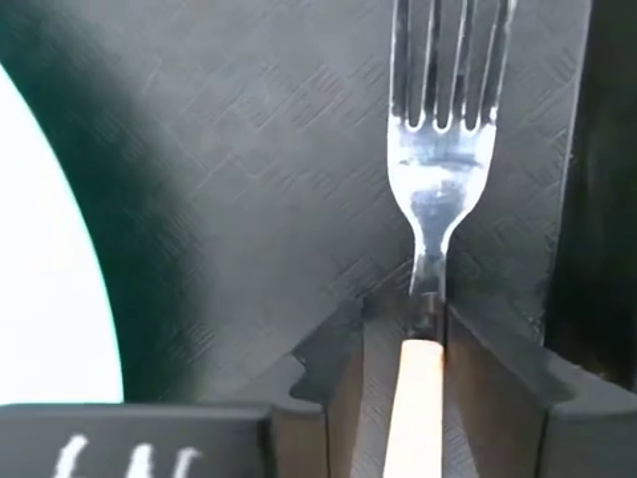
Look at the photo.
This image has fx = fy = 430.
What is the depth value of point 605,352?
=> 9.8 cm
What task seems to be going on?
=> A gripper seems to be picking up or placing a fork on a dark mat.
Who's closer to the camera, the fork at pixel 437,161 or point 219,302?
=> the fork at pixel 437,161
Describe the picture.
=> A close-up view shows dark gripper jaws around the pale handle of a metal fork over a dark textured surface, with part of a round white object at the left.
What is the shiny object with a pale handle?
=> It is a metal fork.
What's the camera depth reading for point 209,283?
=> 12.3 cm
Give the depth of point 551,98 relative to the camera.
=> 9.4 cm
